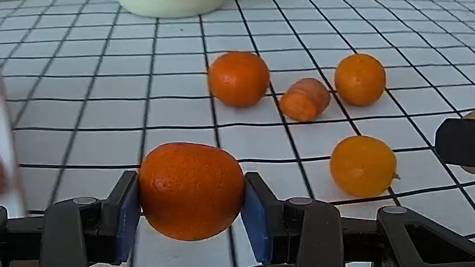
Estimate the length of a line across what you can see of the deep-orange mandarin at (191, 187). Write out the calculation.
Physical span: about 3.2 cm
Endpoints: (191, 143), (191, 241)
Span in pixels = 241 - 143 = 98 px
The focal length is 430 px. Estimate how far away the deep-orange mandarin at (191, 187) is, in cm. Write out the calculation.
Depth = focal length * physical span / span in pixels = 430 * 3.2 / 98 = 14.0 cm
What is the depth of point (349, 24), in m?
0.451
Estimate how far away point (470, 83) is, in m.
0.326
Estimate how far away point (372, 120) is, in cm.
28.5
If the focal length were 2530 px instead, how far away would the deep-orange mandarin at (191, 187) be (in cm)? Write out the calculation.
Depth = focal length * physical span / span in pixels = 2530 * 3.2 / 98 = 82.6 cm
